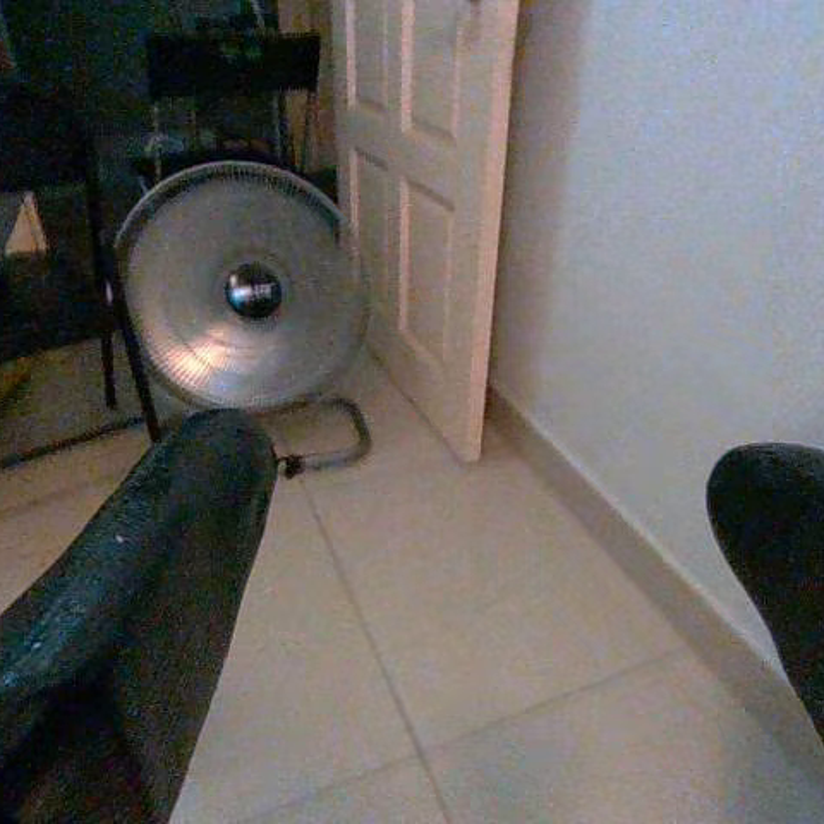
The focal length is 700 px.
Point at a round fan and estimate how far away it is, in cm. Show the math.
Position in the image: (242, 292)
Edge pixels: (217, 163), (272, 407)
Size in pixels = sqrt((272 - 217)^2 + (407 - 163)^2) = 250 px
Physical size: about 40.5 cm
Distance from the camera = focal length * physical size / size in pixels = 700 * 40.5 / 250 = 113.4 cm
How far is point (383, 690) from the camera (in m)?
0.887
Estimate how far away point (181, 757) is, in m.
0.077
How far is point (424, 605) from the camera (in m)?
0.992
